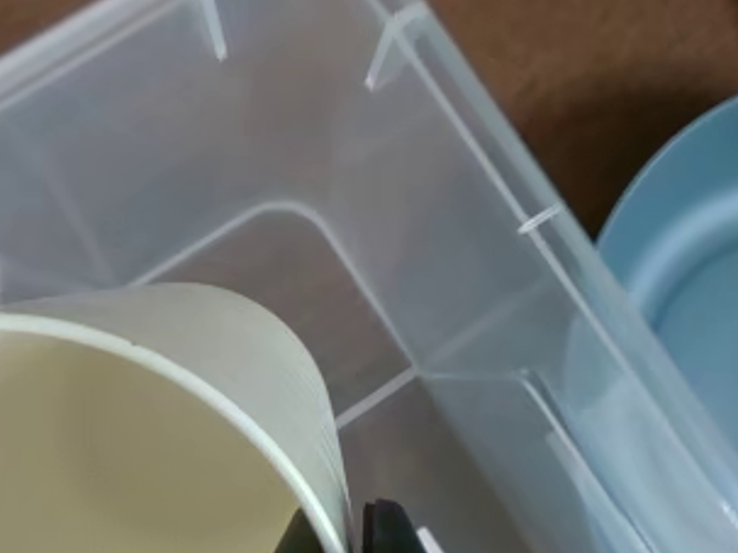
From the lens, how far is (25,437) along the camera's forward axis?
140 mm

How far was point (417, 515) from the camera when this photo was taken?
25.5cm

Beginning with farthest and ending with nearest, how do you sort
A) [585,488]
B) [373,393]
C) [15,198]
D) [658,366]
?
[373,393], [585,488], [15,198], [658,366]

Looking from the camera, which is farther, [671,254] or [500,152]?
[671,254]

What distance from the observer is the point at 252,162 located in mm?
240

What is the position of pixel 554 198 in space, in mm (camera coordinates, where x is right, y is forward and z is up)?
(32, 136, 13)

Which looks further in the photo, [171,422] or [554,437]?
[554,437]

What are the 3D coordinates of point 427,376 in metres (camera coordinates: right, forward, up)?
(0.019, 0.258, -0.032)

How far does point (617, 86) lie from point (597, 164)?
0.031 m

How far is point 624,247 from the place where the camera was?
0.815 ft

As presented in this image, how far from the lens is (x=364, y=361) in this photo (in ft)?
0.857

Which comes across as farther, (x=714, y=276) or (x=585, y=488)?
(x=714, y=276)

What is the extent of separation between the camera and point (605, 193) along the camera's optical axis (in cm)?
28.4

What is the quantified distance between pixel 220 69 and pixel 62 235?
6.0 centimetres

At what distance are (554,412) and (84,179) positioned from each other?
0.379 feet

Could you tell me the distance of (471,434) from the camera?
25.7 cm

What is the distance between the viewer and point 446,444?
25.9 centimetres

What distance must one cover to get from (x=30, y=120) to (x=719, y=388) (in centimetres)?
23.4

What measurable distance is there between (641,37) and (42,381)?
24.6 cm

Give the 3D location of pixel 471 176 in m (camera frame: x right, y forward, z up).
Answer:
(0.019, 0.145, 0.018)

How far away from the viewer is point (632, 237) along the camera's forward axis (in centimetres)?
25.1

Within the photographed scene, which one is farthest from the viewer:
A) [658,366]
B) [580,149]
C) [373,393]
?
[580,149]

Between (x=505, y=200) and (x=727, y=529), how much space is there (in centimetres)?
7.0
